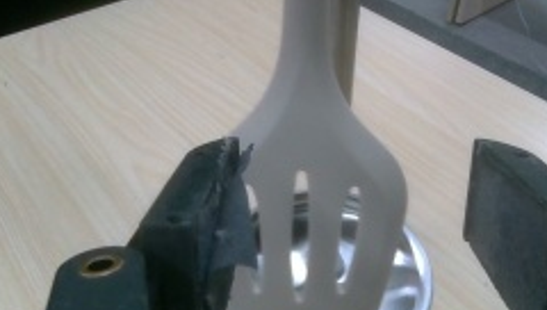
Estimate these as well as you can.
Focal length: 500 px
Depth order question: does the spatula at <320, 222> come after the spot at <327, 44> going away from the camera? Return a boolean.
true
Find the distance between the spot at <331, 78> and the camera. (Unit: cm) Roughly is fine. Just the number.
16
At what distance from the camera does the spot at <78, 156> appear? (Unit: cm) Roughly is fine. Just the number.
43
